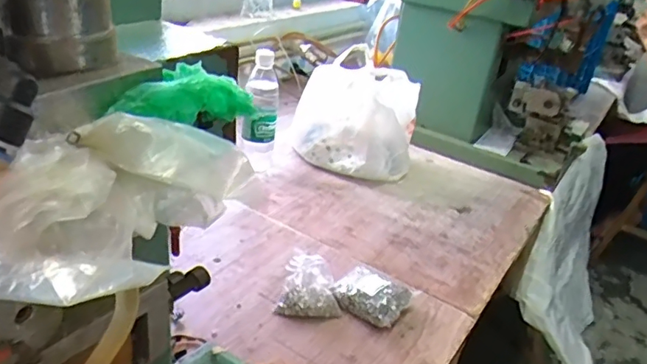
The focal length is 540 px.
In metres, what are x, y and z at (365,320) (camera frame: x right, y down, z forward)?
(0.055, 0.182, 0.710)

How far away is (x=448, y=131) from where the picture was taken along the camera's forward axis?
1207mm

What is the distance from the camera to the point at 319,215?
92.4 centimetres

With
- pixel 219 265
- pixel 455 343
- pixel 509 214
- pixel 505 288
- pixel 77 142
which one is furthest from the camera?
pixel 505 288

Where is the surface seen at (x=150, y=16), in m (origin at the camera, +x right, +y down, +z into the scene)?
(-0.124, -0.119, 0.388)

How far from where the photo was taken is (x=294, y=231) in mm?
861

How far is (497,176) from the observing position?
1.15 m

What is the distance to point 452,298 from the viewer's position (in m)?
0.77

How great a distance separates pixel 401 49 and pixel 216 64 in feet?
3.12

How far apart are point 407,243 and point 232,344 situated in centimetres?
35.2

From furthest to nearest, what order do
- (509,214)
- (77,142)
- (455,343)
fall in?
(509,214), (455,343), (77,142)

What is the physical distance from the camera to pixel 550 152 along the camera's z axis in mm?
1151

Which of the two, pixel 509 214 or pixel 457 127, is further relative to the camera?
pixel 457 127

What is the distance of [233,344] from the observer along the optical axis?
0.65 m

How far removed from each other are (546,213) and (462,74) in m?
0.33

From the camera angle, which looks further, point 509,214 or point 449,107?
point 449,107

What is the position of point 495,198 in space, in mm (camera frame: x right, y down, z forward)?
(339, 33, 1062)

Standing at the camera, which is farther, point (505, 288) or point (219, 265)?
point (505, 288)

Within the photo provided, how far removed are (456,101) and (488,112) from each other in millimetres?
77

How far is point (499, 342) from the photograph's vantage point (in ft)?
4.69

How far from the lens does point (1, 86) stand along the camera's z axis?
14.6cm

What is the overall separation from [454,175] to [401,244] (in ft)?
1.05

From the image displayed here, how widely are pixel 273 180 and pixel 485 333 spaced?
30.80 inches
